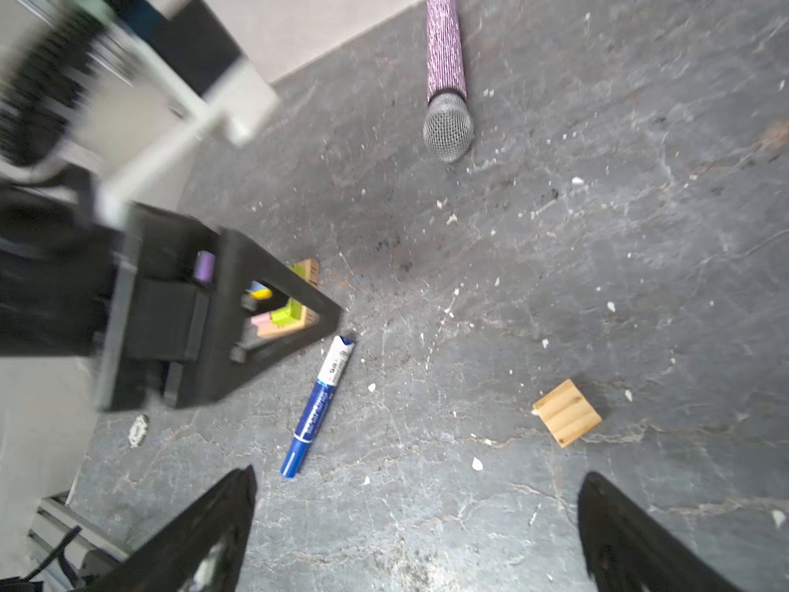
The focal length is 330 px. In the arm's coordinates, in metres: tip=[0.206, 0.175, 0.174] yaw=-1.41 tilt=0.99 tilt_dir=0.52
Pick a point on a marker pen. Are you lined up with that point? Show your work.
Marker pen: at (315, 405)
Going straight down, the gripper lands at: (526, 467)
Offset right in the image ≈ -0.181 m
Offset up in the image ≈ 0.050 m
Image right, in the arm's axes = (cos(yaw), sin(yaw)) = (cos(-1.41), sin(-1.41)) = (0.160, -0.987)
Image up, in the arm's axes = (-sin(yaw), cos(yaw)) = (0.987, 0.160)
Move = offset right × image right + offset up × image up = -0.181 × (0.160, -0.987) + 0.050 × (0.987, 0.160) = (0.020, 0.187) m
Target = tip + move = (0.206, 0.175) + (0.020, 0.187) = (0.226, 0.362) m
Length of the move = √(0.020² + 0.187²) = 0.188 m
Lined up (within 0.02 m)? 0.188 ≥ 0.02, so no
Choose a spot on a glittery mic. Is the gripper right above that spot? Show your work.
Glittery mic: at (446, 77)
Going straight down, the gripper lands at: (526, 467)
Offset right in the image ≈ -0.021 m
Offset up in the image ≈ 0.332 m
Image right, in the arm's axes = (cos(yaw), sin(yaw)) = (cos(-1.41), sin(-1.41)) = (0.160, -0.987)
Image up, in the arm's axes = (-sin(yaw), cos(yaw)) = (0.987, 0.160)
Move = offset right × image right + offset up × image up = -0.021 × (0.160, -0.987) + 0.332 × (0.987, 0.160) = (0.324, 0.074) m
Target = tip + move = (0.206, 0.175) + (0.324, 0.074) = (0.530, 0.249) m
Length of the move = √(0.324² + 0.074²) = 0.332 m
Lined up (within 0.02 m)? 0.332 ≥ 0.02, so no
